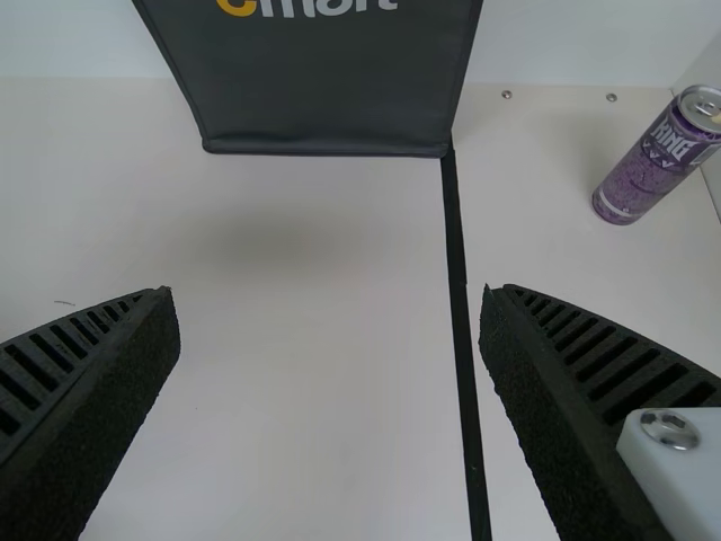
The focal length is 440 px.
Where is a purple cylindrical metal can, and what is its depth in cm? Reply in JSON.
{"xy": [682, 138], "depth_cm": 37.7}
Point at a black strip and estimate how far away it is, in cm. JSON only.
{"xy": [479, 513], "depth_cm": 37.9}
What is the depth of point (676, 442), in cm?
6.1
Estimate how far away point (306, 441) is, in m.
0.402
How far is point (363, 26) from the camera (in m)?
0.383
